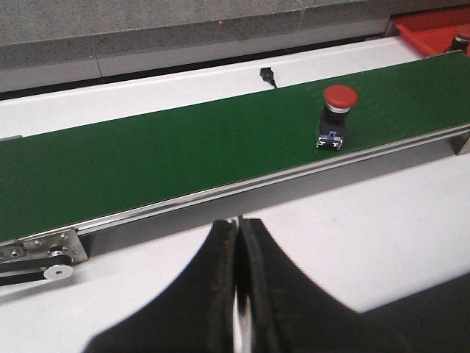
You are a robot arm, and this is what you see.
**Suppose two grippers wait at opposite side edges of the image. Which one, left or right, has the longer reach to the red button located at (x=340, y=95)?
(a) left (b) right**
a

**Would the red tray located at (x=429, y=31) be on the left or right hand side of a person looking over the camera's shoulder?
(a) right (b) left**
a

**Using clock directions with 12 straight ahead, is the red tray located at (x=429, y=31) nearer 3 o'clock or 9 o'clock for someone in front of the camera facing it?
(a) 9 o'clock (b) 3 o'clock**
a

